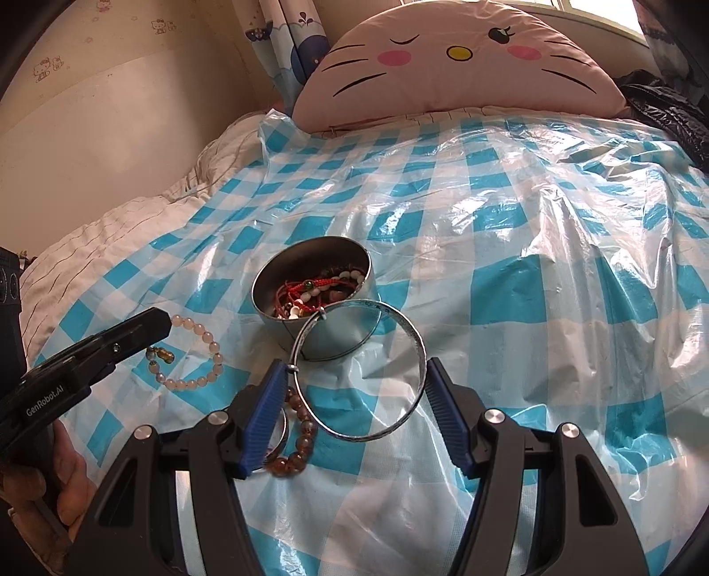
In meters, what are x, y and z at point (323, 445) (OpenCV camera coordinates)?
(-0.020, 0.090, 0.147)

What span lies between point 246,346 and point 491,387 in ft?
0.65

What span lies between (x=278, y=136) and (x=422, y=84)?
0.45m

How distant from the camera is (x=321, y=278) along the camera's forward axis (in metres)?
0.24

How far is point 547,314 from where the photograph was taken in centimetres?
14.8

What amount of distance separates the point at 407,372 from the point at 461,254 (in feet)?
0.38

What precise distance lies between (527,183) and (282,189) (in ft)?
1.50

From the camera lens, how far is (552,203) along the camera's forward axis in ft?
0.68

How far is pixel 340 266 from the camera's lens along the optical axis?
24.5 cm

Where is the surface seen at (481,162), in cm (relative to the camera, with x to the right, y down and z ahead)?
(20.3, -21.8, 37.0)

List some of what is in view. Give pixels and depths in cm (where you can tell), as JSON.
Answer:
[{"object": "pale bead bracelet", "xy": [194, 354]}, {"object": "brown bead bracelet", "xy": [301, 443]}, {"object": "silver bangle", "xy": [359, 367]}, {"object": "blue-checked plastic sheet", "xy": [531, 247], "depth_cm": 18.0}, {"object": "round metal tin", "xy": [312, 292], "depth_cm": 22.9}]

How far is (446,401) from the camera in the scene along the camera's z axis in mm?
87

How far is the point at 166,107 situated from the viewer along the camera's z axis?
0.60m

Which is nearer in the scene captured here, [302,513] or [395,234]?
[302,513]

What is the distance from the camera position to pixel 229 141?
686 mm

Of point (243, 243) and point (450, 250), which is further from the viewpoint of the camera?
point (243, 243)

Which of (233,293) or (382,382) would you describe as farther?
(233,293)

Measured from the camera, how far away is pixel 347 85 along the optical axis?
642 millimetres
